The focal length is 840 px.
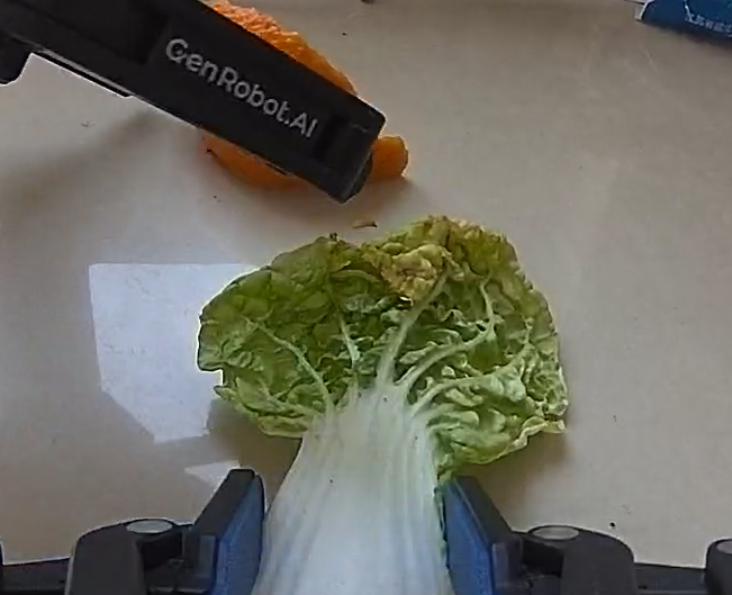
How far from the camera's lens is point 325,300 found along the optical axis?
0.169 metres

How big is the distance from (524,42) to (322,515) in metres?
0.257

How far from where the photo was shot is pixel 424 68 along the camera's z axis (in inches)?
12.41

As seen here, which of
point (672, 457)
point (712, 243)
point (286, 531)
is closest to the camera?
point (286, 531)

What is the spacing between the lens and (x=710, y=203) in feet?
0.897

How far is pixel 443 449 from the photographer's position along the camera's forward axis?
0.158 m

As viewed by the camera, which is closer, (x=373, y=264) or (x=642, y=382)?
(x=373, y=264)

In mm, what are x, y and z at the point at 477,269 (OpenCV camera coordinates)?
(23, -6, 176)

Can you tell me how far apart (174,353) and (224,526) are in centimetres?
11.0

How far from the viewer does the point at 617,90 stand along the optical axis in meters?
0.318

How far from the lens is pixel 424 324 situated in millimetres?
168

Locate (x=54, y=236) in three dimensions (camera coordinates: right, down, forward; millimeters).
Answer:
(-93, -18, 240)

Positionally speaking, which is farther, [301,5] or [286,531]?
[301,5]

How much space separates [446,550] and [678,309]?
13.9cm

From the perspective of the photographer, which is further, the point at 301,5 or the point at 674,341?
the point at 301,5

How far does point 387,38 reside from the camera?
329 millimetres

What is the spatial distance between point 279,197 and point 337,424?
11.9 cm

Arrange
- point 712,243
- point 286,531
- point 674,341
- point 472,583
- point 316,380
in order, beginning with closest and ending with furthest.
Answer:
point 472,583 < point 286,531 < point 316,380 < point 674,341 < point 712,243

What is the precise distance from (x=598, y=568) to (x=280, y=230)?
0.175 m

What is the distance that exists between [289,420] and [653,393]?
0.107 metres

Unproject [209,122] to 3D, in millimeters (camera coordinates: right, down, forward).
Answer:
(-29, -32, 149)

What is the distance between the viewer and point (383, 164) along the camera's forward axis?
0.258 metres

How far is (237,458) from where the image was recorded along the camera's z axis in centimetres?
19.4
